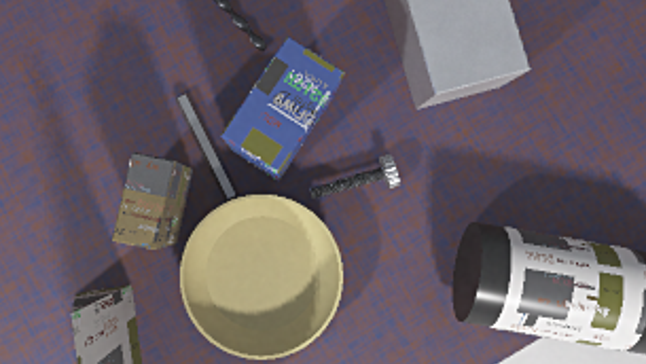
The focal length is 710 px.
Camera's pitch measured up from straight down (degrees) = 4 degrees
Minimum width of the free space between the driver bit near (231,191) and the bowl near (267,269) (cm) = 0.8cm
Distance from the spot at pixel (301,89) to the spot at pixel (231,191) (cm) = 9.5cm
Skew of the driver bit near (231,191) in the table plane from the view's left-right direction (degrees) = 63 degrees
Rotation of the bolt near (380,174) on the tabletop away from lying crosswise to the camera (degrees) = 16 degrees
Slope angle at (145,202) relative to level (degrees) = 0 degrees
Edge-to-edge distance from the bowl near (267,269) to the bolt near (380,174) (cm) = 1.0cm
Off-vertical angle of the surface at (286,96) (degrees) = 90 degrees
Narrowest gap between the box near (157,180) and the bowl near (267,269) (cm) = 0.8cm
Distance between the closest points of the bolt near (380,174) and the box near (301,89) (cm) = 1.7cm
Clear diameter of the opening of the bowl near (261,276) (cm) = 8.5cm
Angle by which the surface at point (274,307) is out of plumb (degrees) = 90 degrees
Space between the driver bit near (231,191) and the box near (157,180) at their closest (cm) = 0.9cm
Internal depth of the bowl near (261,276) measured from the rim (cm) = 2.0cm
